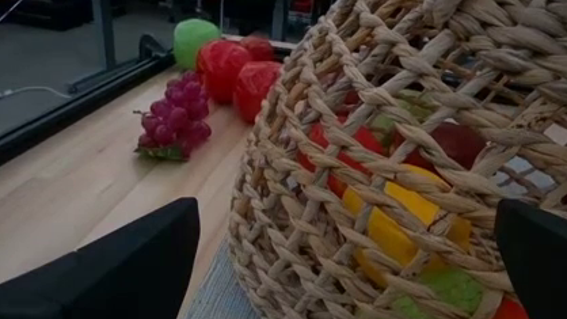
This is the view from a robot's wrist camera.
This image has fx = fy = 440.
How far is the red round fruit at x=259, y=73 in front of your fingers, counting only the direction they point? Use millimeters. 433 mm.
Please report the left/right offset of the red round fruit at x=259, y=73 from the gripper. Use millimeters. Left by 79 mm.
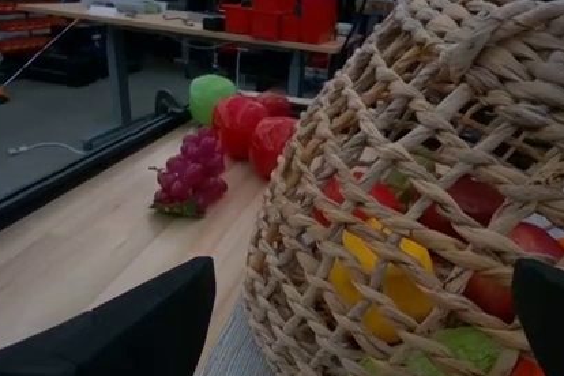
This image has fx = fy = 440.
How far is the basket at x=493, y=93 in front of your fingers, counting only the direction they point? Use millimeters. 53 mm.
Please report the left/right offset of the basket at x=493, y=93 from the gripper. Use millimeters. Right by 43 mm.
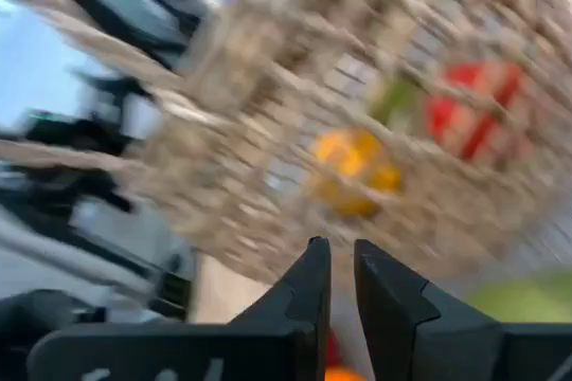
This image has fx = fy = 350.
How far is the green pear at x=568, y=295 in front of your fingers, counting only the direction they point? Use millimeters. 31 mm.
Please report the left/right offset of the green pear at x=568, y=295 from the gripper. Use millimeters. Right by 104 mm.
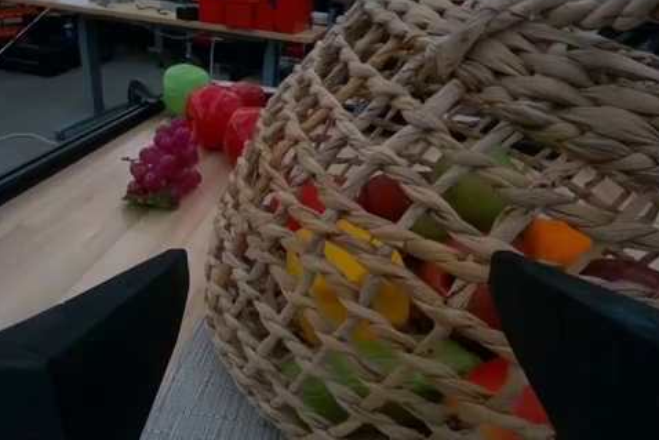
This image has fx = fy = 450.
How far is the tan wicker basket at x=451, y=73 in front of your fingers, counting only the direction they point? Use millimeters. 54 mm.
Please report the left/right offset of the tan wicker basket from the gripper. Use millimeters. Right by 37 mm.
